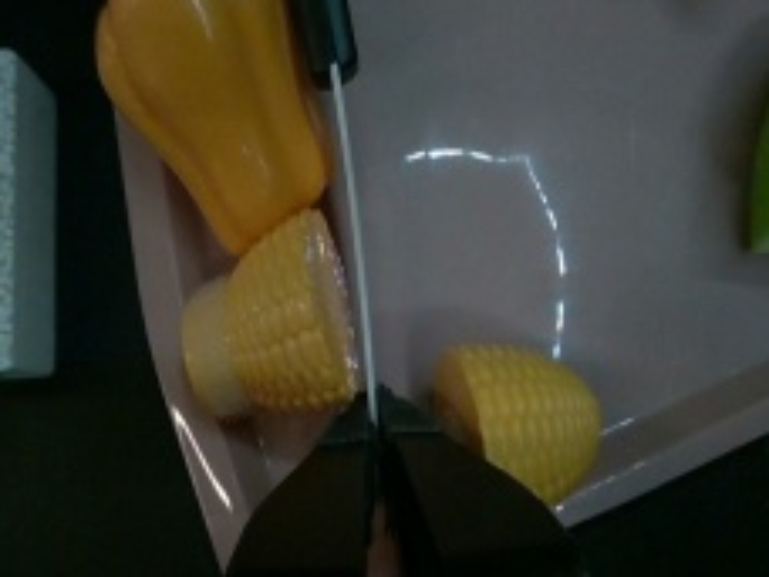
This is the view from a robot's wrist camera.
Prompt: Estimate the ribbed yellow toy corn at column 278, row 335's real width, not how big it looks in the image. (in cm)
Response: Around 4.1cm, I'd say.

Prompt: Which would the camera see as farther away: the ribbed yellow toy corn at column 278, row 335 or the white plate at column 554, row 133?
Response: The white plate is the farther one.

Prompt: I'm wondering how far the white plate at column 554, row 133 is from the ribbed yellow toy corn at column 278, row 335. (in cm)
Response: About 9.4cm.

